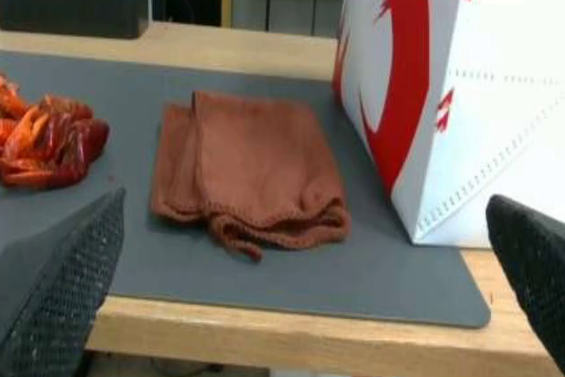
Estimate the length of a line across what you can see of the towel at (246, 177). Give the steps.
Real span ≈ 14.7 cm
Opposite edges: (154, 168), (342, 188)
Span in the image = √((342 − 154)² + (188 − 168)²) = 189 px
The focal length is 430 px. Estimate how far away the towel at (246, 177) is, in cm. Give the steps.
Depth = focal length × real span / span in the image = 430 × 14.7 / 189 = 33.4 cm
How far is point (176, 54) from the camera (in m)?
0.65
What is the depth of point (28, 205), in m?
0.31
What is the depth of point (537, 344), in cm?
24.6
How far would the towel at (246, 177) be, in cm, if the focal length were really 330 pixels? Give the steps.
Depth = focal length × real span / span in the image = 330 × 14.7 / 189 = 25.7 cm
